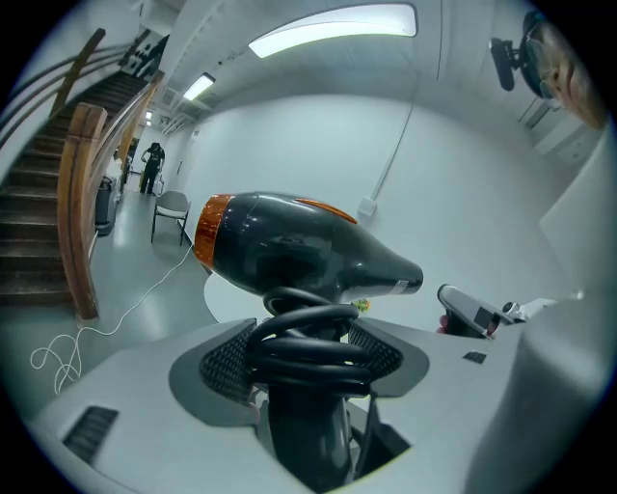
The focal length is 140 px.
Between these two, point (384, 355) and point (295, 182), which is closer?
point (384, 355)

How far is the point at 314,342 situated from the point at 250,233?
0.078 metres

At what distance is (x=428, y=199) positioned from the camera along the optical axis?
0.627m

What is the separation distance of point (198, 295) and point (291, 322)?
1734mm

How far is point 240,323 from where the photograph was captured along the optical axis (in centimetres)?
8.9

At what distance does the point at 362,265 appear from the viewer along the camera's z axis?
10.9cm

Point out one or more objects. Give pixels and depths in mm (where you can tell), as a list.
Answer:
- black cord [306,337]
- hair dryer [288,252]: 97 mm

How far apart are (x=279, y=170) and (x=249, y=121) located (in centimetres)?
99.0

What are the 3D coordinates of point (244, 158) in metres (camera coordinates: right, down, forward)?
(-0.647, -0.903, 1.290)

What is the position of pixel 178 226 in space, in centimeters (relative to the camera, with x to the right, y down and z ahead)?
(-233.8, -37.3, 212.5)

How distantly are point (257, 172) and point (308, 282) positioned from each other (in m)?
1.365

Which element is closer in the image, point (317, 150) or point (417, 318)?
point (417, 318)

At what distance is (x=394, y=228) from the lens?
28.17 inches

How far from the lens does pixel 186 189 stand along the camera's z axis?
2035 millimetres

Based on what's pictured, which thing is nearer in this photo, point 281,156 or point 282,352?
point 282,352

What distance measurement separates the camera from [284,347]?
72 millimetres

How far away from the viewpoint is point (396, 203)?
0.707 meters

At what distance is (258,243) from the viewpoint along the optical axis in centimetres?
9.5
